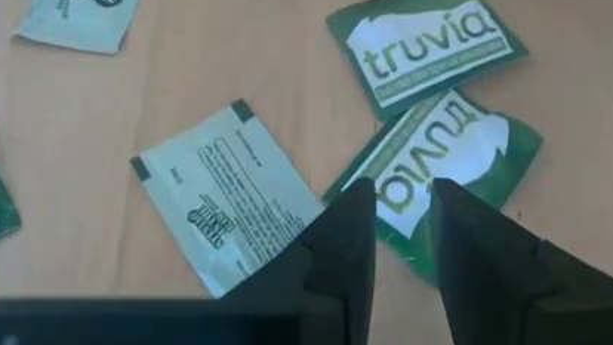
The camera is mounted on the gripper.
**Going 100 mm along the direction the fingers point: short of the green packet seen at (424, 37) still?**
No

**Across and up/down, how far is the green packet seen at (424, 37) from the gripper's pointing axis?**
Right by 8 mm; up by 29 mm

